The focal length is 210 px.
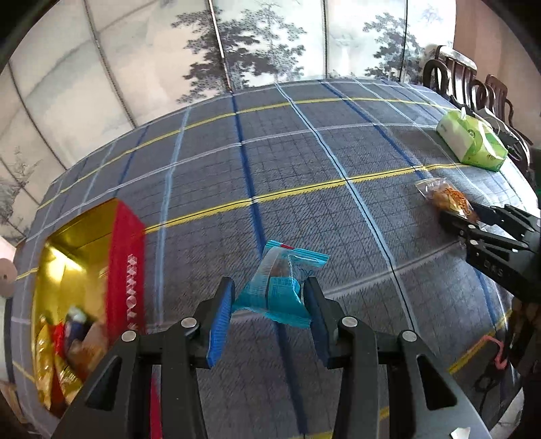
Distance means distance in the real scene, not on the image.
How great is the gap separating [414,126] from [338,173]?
220mm

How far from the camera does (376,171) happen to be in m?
0.21

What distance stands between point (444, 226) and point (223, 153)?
0.28 metres

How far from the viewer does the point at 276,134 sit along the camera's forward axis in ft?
0.87

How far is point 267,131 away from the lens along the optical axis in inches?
10.79

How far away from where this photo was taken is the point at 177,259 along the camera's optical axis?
0.18 meters

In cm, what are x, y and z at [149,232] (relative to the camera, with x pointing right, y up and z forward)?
(-13.1, -0.3, 20.0)

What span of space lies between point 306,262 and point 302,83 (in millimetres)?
448

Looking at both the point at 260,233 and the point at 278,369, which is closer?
the point at 278,369

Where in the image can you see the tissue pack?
(473, 142)

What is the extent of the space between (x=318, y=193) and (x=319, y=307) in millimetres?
139

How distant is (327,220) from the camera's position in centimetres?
18.3

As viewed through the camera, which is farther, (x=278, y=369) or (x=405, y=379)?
(x=278, y=369)

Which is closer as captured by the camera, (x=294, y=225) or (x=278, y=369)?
(x=278, y=369)

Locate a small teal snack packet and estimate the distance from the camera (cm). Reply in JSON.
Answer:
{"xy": [281, 284], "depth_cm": 10.0}

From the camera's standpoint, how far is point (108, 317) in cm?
10.3

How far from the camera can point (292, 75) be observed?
0.76 metres

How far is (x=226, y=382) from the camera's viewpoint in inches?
4.66

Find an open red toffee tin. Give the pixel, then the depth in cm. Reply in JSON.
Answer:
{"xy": [127, 257], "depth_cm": 15.3}

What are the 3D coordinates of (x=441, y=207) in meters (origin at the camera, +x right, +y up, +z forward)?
(0.183, 0.024, 0.166)
